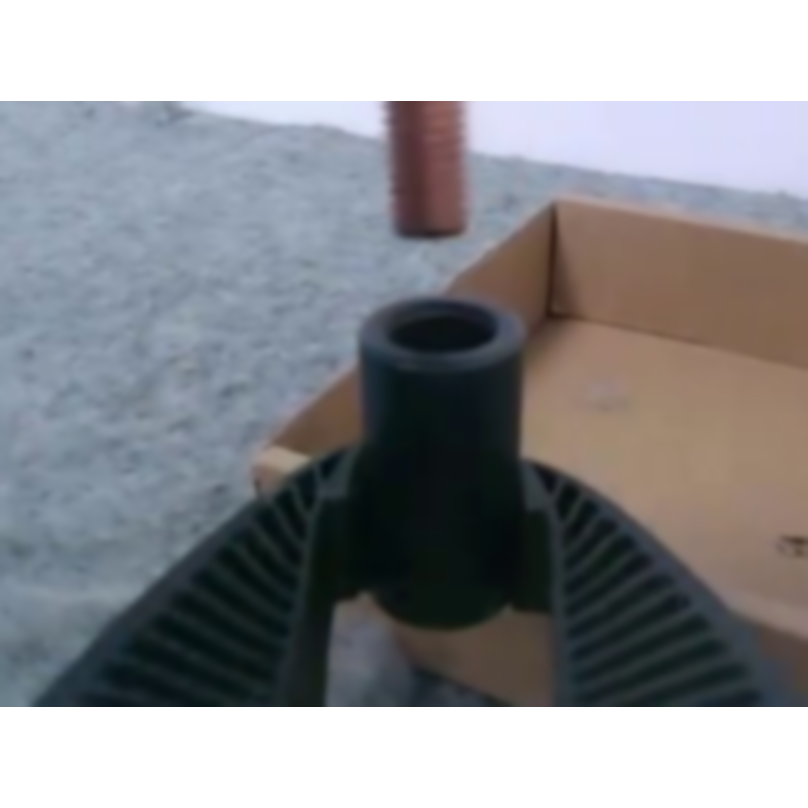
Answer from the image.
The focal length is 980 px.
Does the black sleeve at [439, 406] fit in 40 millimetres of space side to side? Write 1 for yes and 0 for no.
1

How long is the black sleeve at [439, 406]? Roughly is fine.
around 42 millimetres

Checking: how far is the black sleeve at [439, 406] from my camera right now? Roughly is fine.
around 113 millimetres

